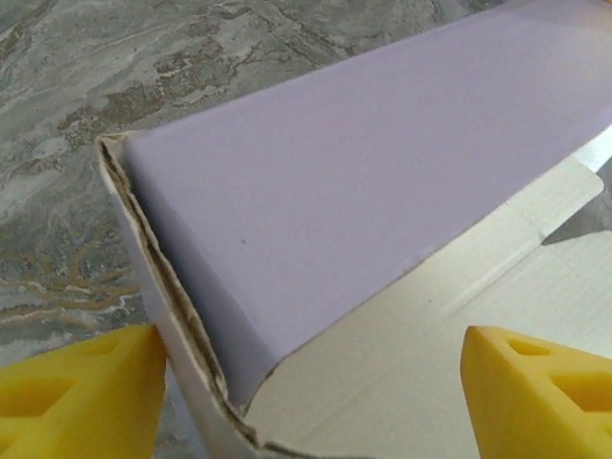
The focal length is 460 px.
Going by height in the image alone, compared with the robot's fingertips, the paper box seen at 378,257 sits higher.
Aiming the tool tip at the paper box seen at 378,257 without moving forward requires 8 mm right and 37 mm up.
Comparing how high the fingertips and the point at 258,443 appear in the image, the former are higher.
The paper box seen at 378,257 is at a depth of 60 mm.
